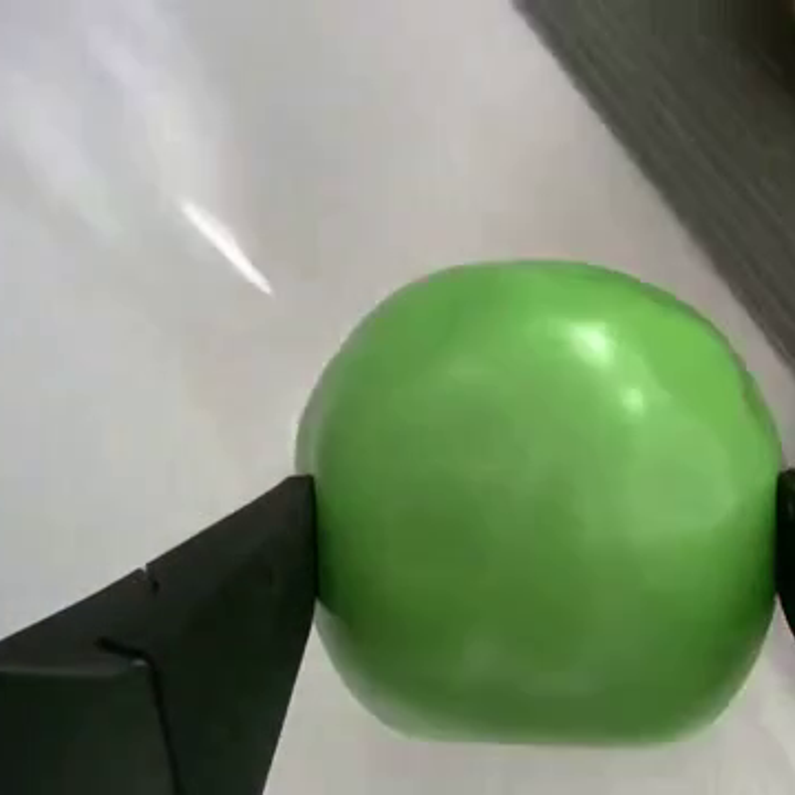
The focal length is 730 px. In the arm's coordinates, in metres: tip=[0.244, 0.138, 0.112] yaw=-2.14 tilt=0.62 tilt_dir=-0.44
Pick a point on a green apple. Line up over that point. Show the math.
Green apple: pixel (544, 506)
Where the gripper would land: (565, 517)
Offset right in the image ≈ -0.002 m
Offset up in the image ≈ 0.000 m
Image right, in the arm's axes = (cos(yaw), sin(yaw)) = (cos(-2.14), sin(-2.14)) = (-0.539, -0.842)
Image up, in the arm's axes = (-sin(yaw), cos(yaw)) = (0.842, -0.539)
Move = offset right × image right + offset up × image up = -0.002 × (-0.539, -0.842) + 0.000 × (0.842, -0.539) = (0.001, 0.002) m
Goal = tip + move = (0.244, 0.138) + (0.001, 0.002) = (0.245, 0.140) m
Length of the move = √(0.001² + 0.002²) = 0.002 m
Lined up to begin with (within 0.02 m)? 0.002 < 0.02, so yes
